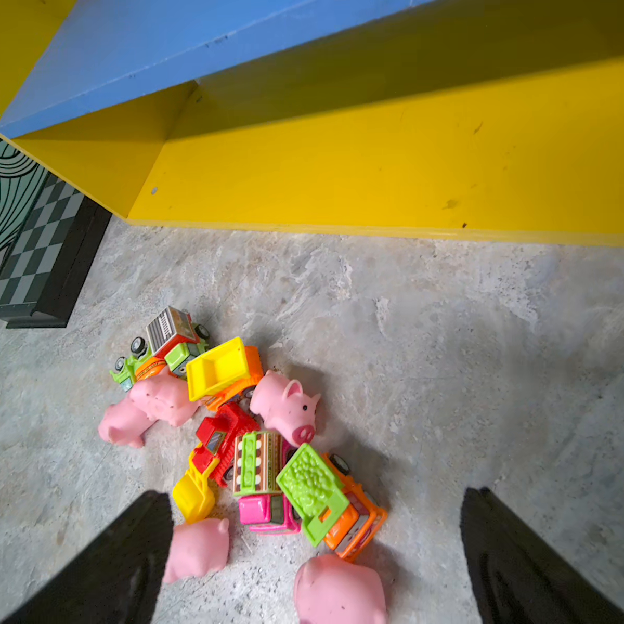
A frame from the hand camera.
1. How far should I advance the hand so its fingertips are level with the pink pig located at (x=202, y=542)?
5.9cm
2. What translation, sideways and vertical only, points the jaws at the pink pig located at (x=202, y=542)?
6.2cm left / 11.2cm down
